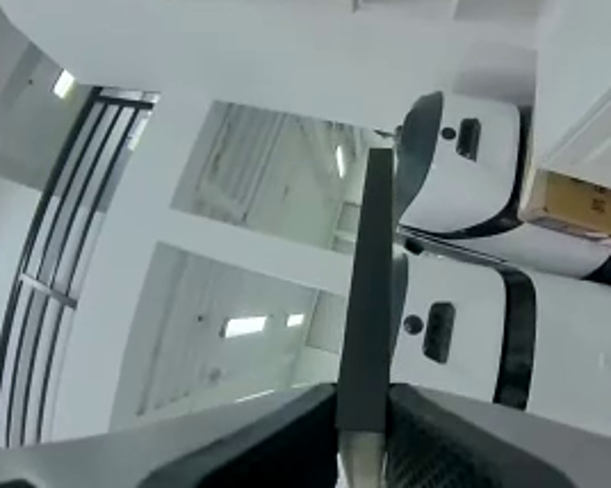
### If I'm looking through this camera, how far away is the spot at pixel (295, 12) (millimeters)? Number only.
1222

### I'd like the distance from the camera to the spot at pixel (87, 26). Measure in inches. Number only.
66.7

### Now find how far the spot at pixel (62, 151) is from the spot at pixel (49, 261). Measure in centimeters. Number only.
89.2

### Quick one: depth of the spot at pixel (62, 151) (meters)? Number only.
2.579

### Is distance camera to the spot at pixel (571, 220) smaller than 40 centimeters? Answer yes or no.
No.

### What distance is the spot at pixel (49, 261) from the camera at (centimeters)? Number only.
239.0

